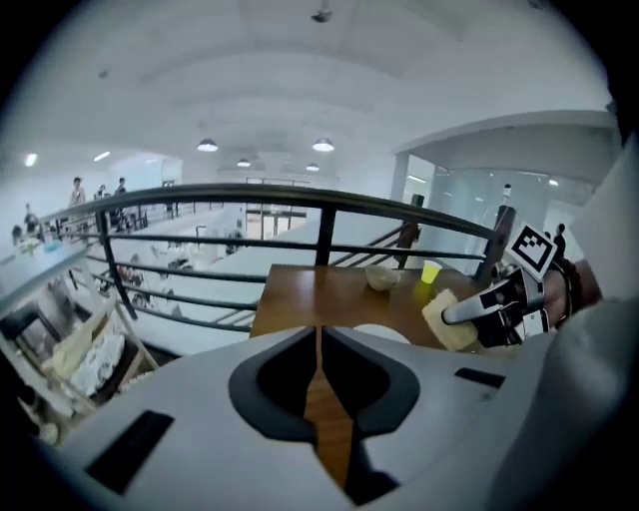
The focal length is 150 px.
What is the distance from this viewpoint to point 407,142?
2.170 m

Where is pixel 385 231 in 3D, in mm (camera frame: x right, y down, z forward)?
(1056, -360, 2243)

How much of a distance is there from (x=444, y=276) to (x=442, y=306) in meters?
0.613

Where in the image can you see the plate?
[379,332]

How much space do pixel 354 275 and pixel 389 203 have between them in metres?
0.345

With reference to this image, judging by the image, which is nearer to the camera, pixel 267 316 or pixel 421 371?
pixel 421 371

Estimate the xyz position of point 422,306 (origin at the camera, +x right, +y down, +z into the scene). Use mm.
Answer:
(316, 161, 393)

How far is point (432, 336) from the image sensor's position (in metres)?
0.285

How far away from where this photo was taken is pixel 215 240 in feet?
1.915

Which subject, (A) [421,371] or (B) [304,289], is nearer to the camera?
(A) [421,371]

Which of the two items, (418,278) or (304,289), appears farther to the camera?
(418,278)

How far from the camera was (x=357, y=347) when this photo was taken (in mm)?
74

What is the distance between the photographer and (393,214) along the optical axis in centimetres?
61.2

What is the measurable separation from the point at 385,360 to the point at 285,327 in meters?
0.277

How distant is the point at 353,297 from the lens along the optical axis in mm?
419

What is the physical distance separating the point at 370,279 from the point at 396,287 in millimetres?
117

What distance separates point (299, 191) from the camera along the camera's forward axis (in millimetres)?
530

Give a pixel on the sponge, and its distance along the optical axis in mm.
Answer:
(450, 334), 155 mm

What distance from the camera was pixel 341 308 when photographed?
1.219 feet
